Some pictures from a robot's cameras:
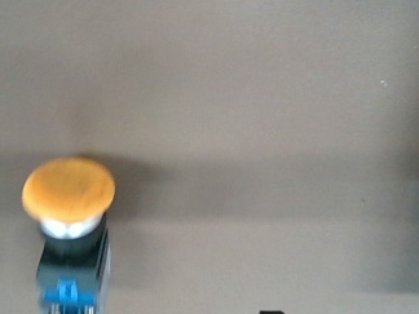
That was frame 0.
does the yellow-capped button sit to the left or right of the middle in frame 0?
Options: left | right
left
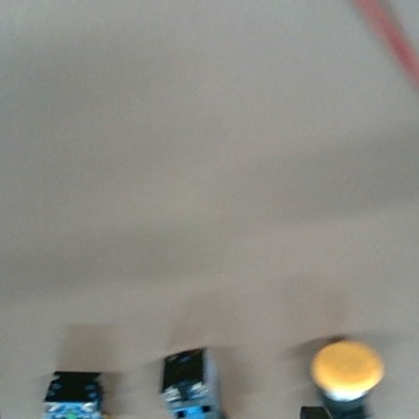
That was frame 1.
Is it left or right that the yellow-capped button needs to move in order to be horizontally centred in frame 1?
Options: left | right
left
